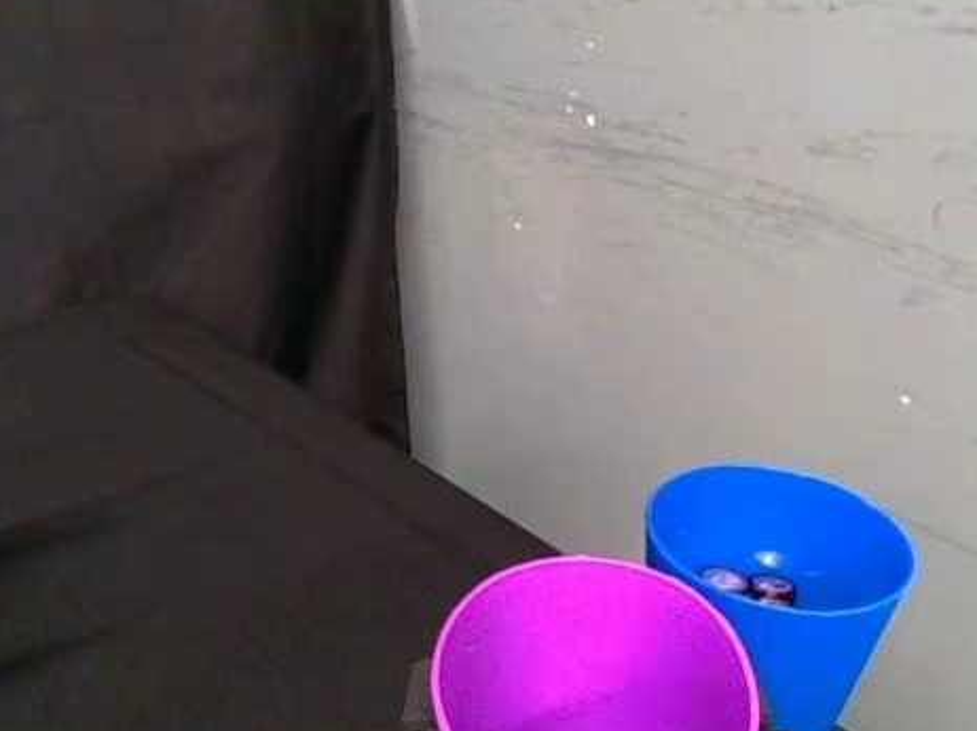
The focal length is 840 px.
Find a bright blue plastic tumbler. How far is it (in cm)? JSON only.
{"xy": [741, 520], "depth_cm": 23.0}
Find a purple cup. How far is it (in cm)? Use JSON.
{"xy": [595, 689], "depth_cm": 16.1}
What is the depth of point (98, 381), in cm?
63.3
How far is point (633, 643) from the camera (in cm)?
15.7
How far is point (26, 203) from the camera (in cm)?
72.8
